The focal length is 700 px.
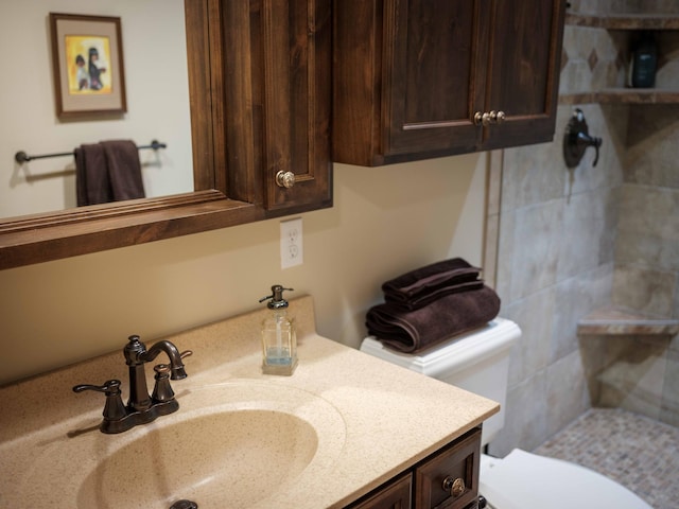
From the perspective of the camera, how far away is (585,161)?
2680mm

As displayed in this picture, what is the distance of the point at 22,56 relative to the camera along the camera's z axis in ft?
3.88

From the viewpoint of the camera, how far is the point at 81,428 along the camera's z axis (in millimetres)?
1336

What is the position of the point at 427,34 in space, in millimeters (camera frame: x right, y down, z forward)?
(191, -480, 1530)

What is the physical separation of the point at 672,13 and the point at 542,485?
6.07 ft

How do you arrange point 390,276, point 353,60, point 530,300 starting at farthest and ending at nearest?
1. point 530,300
2. point 390,276
3. point 353,60

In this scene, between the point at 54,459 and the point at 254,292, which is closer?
the point at 54,459

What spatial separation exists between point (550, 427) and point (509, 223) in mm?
983

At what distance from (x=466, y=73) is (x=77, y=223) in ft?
3.05

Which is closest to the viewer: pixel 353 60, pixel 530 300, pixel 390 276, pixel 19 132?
pixel 19 132

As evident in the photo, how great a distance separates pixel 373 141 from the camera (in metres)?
1.50

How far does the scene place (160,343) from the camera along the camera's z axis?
1.30 metres

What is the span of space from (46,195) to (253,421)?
589mm

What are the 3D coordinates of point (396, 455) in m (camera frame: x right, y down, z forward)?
(0.10, 0.36, 1.26)

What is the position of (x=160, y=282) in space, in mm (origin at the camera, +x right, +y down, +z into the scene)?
(-382, 60, 1499)

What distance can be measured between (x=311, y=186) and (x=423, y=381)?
49 centimetres

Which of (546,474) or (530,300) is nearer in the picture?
(546,474)

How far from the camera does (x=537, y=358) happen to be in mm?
2662

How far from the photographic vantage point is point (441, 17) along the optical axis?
5.08 feet

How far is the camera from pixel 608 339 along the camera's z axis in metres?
3.07

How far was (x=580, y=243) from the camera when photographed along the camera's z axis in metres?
2.77

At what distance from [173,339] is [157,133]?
449 mm
